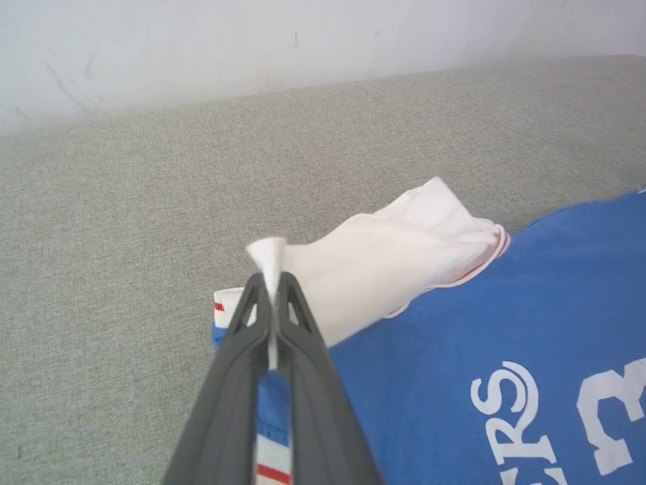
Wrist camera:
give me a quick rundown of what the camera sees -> A blue sports jersey with white lettering lies on a grey fabric surface, with its white inner side folded over near the top. Dark gripper fingers reach in from the bottom of the frame toward the cloth. A pale wall runs along the back.
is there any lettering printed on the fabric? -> Yes, there are white letters on the blue part.
Is the distance from the camera to the spot at pixel (585,65) greater than the distance to the spot at pixel (334,18)? -> Yep.
Of the spot at pixel (172,27) and the spot at pixel (546,442), which lies nearer to the camera? -> The spot at pixel (546,442).
Along the viewing direction, how far away is the pale wall at (124,53)? -> About 0.331 meters.
